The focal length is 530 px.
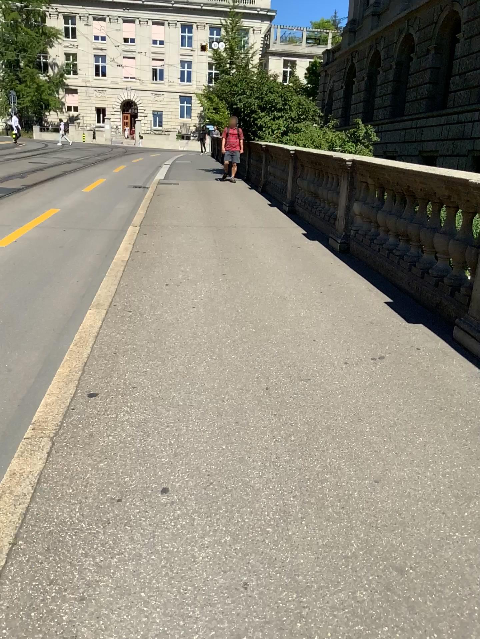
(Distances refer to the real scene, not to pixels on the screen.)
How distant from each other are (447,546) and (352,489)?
41cm

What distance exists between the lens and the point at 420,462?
233cm

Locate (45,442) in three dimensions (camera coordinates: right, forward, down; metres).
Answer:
(-0.89, 2.42, 0.57)

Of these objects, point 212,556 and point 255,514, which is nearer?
point 212,556

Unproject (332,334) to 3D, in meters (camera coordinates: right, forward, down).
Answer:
(0.65, 3.78, 0.12)

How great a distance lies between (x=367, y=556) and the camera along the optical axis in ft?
5.96

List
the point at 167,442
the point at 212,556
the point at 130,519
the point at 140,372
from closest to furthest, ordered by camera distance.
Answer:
1. the point at 212,556
2. the point at 130,519
3. the point at 167,442
4. the point at 140,372

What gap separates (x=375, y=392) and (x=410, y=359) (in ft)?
1.79

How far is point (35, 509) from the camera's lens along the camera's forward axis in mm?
2000

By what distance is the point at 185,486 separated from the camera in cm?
214

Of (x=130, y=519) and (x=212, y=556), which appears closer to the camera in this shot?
(x=212, y=556)

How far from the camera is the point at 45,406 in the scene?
2.69 m

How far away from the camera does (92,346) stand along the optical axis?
11.3 ft

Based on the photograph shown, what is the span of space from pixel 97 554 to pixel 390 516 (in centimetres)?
106

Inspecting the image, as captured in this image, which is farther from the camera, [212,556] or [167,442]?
[167,442]

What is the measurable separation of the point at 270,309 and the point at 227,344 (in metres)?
0.77

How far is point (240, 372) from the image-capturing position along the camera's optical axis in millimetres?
3172

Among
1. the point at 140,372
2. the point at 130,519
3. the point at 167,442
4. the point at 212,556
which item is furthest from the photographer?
the point at 140,372

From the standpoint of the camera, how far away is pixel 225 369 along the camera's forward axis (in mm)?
3197

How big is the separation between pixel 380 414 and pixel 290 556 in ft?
3.61

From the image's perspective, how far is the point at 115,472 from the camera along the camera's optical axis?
2.21 meters

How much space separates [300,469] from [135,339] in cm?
169

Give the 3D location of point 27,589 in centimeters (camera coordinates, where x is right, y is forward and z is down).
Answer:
(-66, 166, 85)
